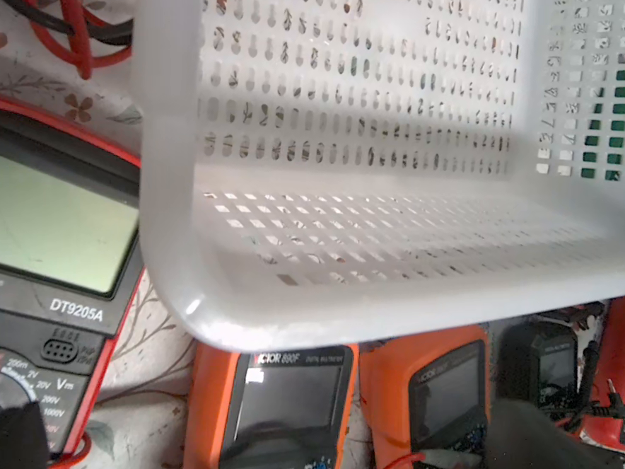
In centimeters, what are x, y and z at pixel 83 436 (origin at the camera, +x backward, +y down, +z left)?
(-20.3, 7.8, 9.7)

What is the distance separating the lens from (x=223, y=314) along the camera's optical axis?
13.1cm

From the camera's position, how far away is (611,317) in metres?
0.49

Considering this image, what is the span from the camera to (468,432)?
33.9 centimetres

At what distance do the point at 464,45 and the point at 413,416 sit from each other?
220mm

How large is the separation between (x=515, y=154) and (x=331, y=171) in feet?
0.54

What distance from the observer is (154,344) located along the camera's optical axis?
23.4 cm

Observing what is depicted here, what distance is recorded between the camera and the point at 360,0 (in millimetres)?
263

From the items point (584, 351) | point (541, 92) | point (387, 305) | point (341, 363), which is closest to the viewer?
point (387, 305)

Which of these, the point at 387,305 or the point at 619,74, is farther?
the point at 619,74

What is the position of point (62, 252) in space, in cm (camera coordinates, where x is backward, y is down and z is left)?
(-17.0, 0.6, 9.3)

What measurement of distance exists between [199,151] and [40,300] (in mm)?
94

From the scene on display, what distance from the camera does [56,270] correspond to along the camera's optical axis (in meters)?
0.17

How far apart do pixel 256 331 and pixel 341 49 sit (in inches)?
6.97

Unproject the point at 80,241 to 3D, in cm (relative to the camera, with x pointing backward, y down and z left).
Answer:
(-17.3, 0.2, 8.8)

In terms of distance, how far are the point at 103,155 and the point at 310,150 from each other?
0.12m

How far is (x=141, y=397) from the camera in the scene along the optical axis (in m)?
0.24

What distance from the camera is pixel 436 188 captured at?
32.4cm

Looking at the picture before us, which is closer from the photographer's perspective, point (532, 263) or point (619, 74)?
point (532, 263)

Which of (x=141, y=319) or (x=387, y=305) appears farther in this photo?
(x=141, y=319)

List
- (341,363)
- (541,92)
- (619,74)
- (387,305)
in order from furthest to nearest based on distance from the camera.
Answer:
1. (541,92)
2. (619,74)
3. (341,363)
4. (387,305)

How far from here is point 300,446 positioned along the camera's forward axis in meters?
0.25

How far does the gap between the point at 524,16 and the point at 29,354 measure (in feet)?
1.20
